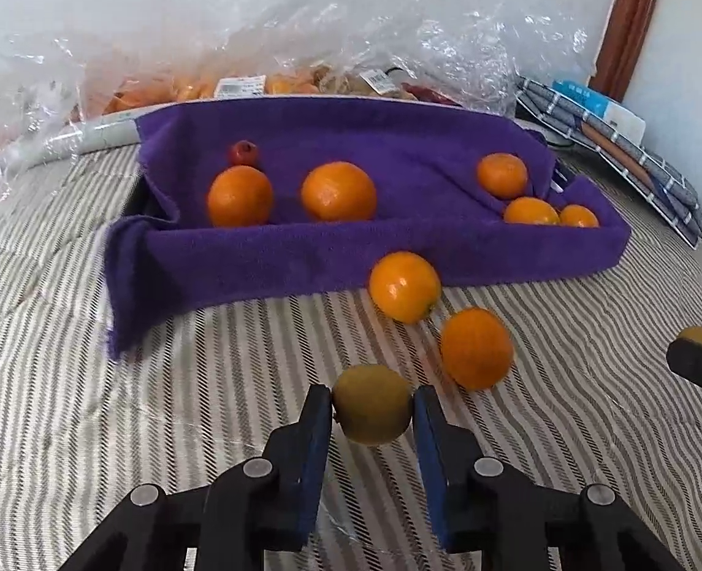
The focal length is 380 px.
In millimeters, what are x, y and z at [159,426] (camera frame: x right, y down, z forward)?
(-78, 55, 130)

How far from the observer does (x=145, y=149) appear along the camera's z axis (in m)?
0.224

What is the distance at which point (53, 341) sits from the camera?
0.485ft

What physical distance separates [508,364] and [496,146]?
0.872 ft

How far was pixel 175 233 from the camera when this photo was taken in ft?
0.513

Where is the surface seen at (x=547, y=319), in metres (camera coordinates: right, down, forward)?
(0.111, 0.019, 0.194)

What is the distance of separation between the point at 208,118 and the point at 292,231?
19.5 cm

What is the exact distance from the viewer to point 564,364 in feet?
0.565

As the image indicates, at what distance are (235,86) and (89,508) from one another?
391 millimetres

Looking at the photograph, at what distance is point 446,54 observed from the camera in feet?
1.243

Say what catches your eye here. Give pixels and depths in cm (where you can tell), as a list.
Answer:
- striped quilt [40,396]
- yellow-green fruit [373,411]: 11.1 cm
- towel [339,254]: 17.6 cm

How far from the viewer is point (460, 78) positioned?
373 mm

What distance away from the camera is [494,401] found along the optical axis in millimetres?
155

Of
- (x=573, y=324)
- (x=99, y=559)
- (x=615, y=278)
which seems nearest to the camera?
(x=99, y=559)

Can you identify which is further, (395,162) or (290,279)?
(395,162)

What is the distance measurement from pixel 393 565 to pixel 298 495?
0.066m

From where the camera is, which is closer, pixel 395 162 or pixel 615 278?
pixel 615 278

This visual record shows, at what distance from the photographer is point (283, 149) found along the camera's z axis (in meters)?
0.292
